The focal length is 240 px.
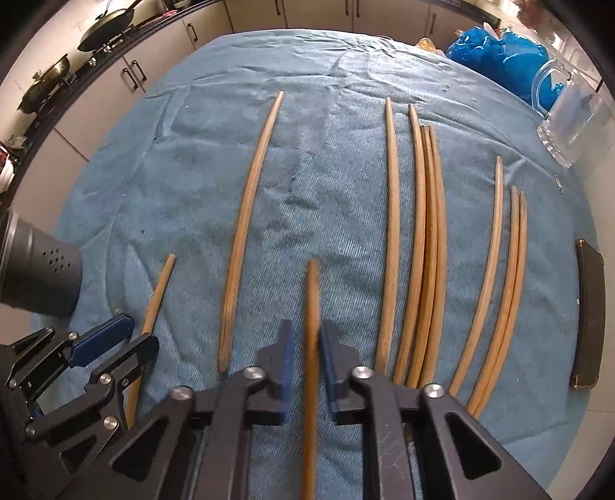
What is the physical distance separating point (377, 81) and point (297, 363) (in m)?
0.275

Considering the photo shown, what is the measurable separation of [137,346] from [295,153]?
0.170 m

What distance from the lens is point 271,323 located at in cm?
13.1

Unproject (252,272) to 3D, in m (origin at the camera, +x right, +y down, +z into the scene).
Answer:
(-0.030, 0.005, 0.140)

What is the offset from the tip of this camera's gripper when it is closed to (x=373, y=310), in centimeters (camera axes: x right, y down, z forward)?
(3.9, -1.0, 0.0)

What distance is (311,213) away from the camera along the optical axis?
0.486ft

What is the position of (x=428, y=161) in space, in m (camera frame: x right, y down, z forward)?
(0.096, -0.080, 0.150)

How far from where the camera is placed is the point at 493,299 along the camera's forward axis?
0.122 meters

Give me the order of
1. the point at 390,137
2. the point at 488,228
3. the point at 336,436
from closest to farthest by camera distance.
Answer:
the point at 336,436, the point at 488,228, the point at 390,137

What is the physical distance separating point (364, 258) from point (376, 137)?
10.4 cm

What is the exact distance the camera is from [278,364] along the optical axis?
8.5cm

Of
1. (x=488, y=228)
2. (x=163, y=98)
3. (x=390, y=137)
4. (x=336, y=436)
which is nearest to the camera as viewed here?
(x=336, y=436)

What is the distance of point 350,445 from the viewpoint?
106 mm

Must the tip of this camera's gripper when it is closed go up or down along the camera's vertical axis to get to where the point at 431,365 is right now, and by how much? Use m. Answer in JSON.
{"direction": "down", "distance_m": 0.022}

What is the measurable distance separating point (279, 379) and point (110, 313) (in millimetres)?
159

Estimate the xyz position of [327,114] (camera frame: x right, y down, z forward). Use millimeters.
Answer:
(21, -132, 175)

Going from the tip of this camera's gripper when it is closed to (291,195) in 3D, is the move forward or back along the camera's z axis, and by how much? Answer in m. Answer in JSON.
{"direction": "forward", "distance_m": 0.023}

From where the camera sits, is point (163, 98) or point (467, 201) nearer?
point (467, 201)

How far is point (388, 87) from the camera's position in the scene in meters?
0.185

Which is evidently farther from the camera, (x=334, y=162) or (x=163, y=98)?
(x=163, y=98)

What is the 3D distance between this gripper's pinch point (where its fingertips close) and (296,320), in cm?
0.7

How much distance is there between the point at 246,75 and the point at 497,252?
0.313 m

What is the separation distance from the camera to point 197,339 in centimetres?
13.1

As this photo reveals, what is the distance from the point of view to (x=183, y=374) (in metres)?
0.124

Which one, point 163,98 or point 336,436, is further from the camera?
point 163,98

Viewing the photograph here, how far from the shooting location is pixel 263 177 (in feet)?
0.521

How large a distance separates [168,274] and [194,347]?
0.173 ft
